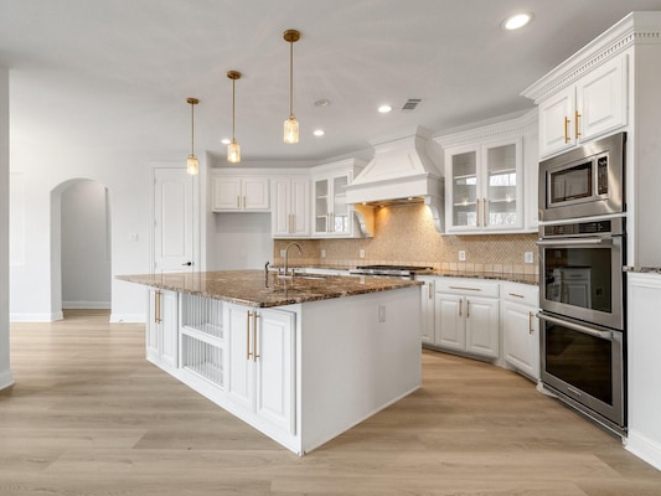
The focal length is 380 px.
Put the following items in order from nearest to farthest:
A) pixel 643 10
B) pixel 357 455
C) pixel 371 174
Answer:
pixel 357 455, pixel 643 10, pixel 371 174

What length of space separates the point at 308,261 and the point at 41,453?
4.59 meters

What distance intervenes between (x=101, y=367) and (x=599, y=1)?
4.68 metres

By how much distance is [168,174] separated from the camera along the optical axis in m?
5.57

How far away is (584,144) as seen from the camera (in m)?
2.58

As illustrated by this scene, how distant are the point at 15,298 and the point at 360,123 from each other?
552 cm

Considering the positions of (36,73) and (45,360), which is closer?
(36,73)

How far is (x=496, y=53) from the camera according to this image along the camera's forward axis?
2920 mm

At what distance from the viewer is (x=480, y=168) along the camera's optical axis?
4.22 m

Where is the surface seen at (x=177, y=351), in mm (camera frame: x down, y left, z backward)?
(902, 1335, -3239)

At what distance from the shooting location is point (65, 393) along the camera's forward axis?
2811 millimetres

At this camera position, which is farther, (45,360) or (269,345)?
(45,360)

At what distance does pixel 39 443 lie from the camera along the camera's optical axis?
2.09 metres

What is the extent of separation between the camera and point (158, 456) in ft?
6.56

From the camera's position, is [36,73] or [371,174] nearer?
[36,73]

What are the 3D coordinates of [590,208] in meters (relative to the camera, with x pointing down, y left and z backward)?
(-0.24, -1.62, -2.51)

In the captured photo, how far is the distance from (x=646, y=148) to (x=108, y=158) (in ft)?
20.0

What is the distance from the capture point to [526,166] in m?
3.90

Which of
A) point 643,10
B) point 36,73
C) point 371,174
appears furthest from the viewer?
point 371,174

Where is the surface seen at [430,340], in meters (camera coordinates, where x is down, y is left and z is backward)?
(1.01, -1.09, -4.25)

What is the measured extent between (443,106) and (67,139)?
15.5ft

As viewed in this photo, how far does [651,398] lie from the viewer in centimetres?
214

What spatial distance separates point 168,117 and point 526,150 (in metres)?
3.78
